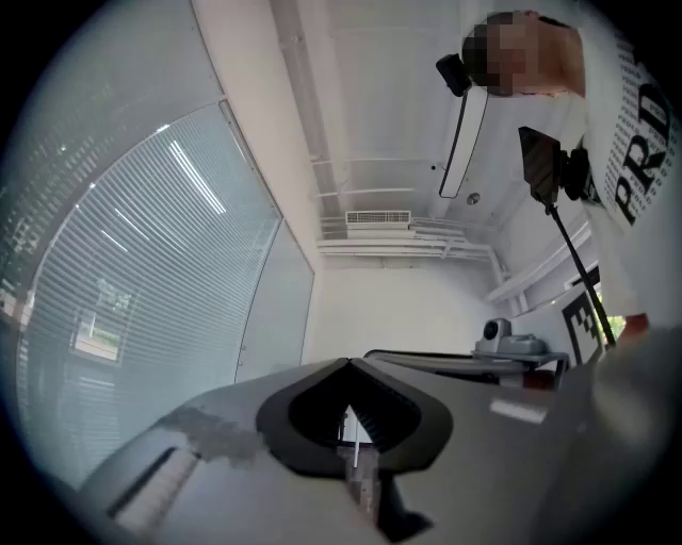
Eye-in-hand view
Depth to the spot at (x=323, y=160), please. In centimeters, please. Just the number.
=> 148.2
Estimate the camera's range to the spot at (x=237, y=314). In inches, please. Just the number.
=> 32.1
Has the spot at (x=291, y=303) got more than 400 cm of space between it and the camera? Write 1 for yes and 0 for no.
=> 0
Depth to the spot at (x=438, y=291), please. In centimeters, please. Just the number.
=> 244.0
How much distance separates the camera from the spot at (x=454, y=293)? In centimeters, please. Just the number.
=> 242.2
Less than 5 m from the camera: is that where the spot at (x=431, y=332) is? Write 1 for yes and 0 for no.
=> 1
